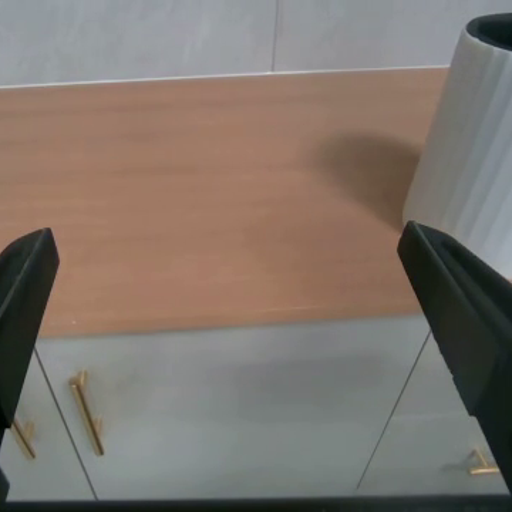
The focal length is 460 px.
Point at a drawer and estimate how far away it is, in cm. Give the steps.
Position in the image: (243, 411)
Edge pixels: (69, 425), (393, 405)
Span in the image = √((393 - 69)² + (425 - 405)²) = 325 px
Real span ≈ 38.8 cm
Distance = focal length × real span / span in the image = 460 × 38.8 / 325 = 54.9 cm
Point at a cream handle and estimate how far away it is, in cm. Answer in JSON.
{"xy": [78, 381], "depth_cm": 44.3}
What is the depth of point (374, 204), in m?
0.519
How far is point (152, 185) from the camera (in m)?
0.548
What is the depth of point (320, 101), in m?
0.755
